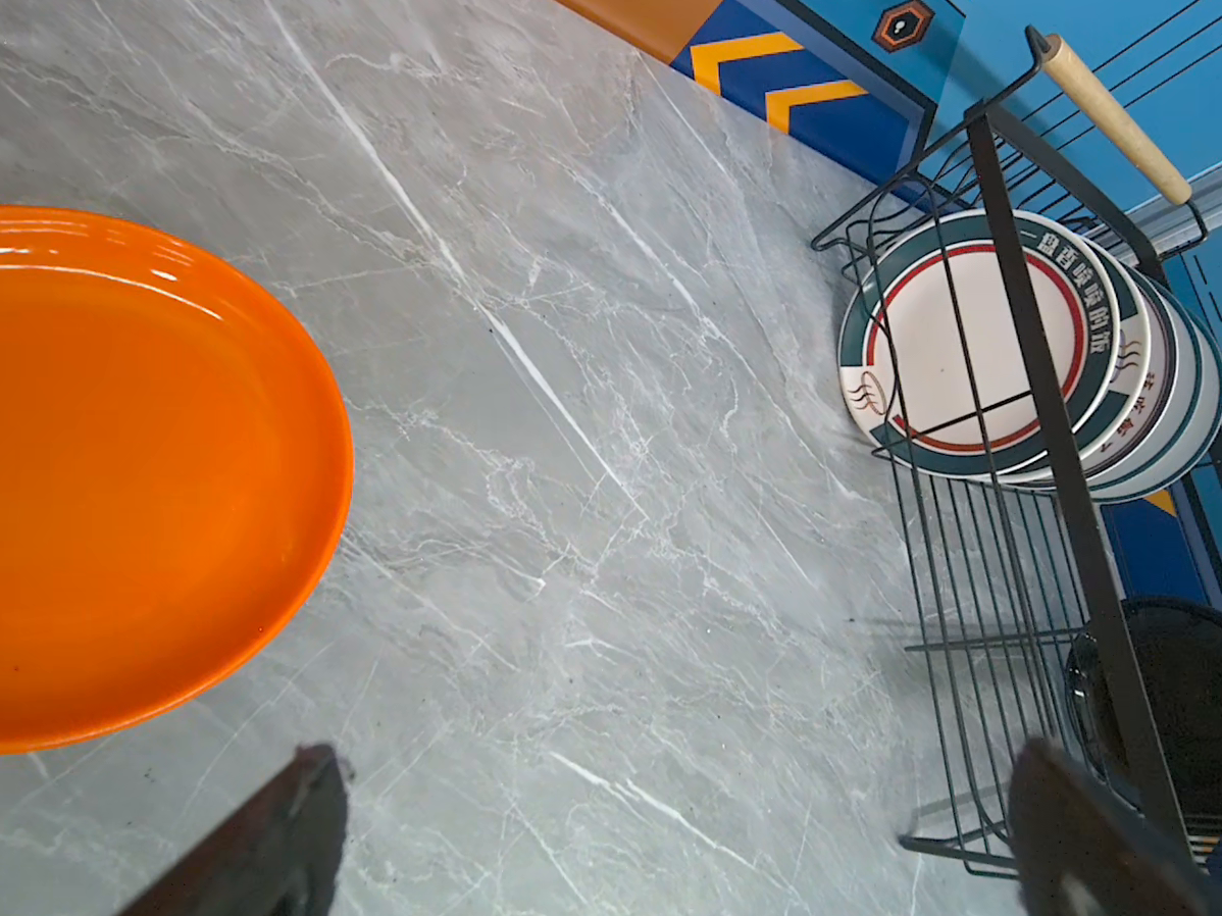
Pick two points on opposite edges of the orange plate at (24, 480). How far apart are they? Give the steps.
True size ~ 15.1 cm
Edges: (40, 207), (40, 750)
Size in the image = 750 - 207 = 543 px
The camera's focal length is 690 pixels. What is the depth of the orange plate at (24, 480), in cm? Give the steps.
Depth = focal length * true size / size in the image = 690 * 15.1 / 543 = 19.2 cm
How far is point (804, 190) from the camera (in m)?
0.576
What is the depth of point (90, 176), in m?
0.259
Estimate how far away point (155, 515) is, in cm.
22.3
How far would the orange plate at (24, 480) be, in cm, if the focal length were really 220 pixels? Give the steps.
Depth = focal length * true size / size in the image = 220 * 15.1 / 543 = 6.1 cm
